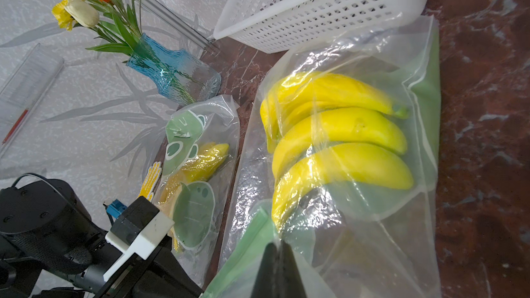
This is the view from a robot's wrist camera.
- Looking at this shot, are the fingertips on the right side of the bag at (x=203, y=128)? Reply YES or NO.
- YES
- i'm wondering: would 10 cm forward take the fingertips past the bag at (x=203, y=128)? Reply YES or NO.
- NO
